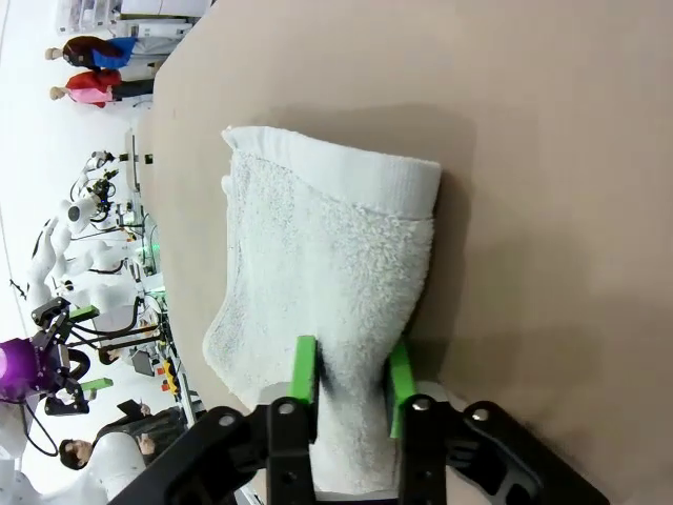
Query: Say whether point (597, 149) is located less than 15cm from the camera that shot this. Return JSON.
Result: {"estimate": true}
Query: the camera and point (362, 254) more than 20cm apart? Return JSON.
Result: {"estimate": false}
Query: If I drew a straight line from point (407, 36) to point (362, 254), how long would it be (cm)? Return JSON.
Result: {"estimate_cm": 8.5}
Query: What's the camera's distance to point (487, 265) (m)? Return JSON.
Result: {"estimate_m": 0.117}
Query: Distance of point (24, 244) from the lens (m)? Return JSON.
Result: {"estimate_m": 3.679}
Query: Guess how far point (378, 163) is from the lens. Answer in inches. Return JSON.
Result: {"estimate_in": 4.7}
